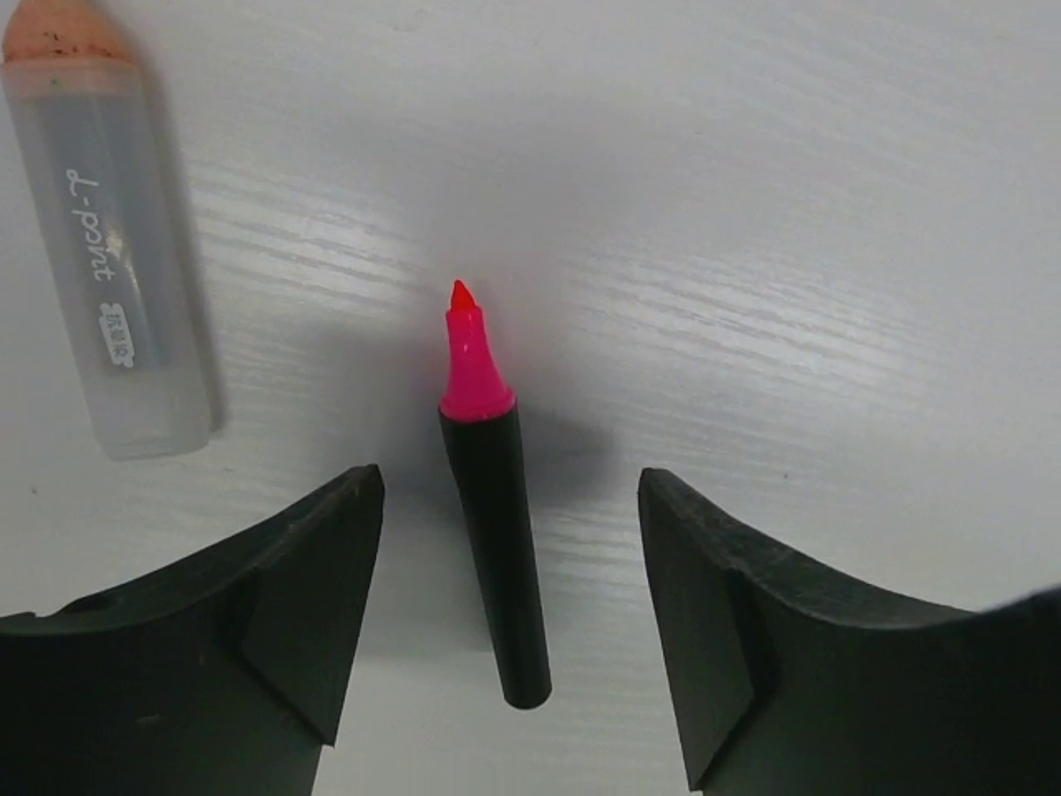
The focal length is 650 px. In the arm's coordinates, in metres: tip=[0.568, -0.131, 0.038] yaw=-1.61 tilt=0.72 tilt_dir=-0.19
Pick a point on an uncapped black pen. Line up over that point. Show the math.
Uncapped black pen: at (493, 519)
Where the gripper would land: (509, 477)
Gap right in the image: about -0.005 m
Gap up in the image: about -0.008 m
Image right, in the arm's axes = (cos(yaw), sin(yaw)) = (cos(-1.61), sin(-1.61)) = (-0.039, -0.999)
Image up, in the arm's axes = (-sin(yaw), cos(yaw)) = (0.999, -0.039)
Move = gap right * image right + gap up * image up = -0.005 * (-0.039, -0.999) + (-0.008) * (0.999, -0.039) = (-0.008, 0.005) m
New position = tip + move = (0.568, -0.131) + (-0.008, 0.005) = (0.560, -0.126) m
Distance to move = sqrt((-0.008)^2 + 0.005^2) = 0.009 m
Lined up before the move (within 0.02 m)? 0.009 < 0.02, so yes
